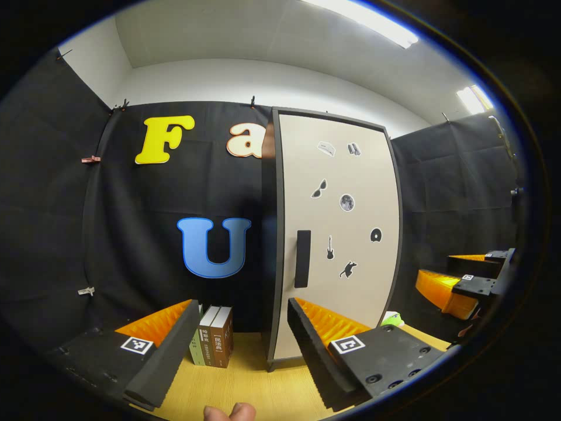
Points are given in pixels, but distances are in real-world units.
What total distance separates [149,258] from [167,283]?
15.7cm

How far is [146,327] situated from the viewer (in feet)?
0.242

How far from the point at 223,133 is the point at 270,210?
0.622 m

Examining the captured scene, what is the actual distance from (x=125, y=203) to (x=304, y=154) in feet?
2.487

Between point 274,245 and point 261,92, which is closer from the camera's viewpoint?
point 274,245

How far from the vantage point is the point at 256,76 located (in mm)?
970

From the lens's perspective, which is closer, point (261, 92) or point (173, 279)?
point (173, 279)

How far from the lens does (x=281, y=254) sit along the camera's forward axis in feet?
1.382

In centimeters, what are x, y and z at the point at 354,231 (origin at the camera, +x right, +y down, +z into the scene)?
(19.5, 6.1, 45.8)

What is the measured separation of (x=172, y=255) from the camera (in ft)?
2.278

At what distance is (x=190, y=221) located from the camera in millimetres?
746

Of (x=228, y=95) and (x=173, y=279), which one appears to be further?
(x=228, y=95)

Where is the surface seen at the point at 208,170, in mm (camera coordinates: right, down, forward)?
(-329, -215, 803)

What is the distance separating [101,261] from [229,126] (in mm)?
1001

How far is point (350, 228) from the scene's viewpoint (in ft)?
1.500

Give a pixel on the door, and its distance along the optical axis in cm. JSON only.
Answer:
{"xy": [337, 234], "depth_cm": 44.9}

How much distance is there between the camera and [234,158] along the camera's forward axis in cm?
85.3

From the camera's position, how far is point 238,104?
907 millimetres
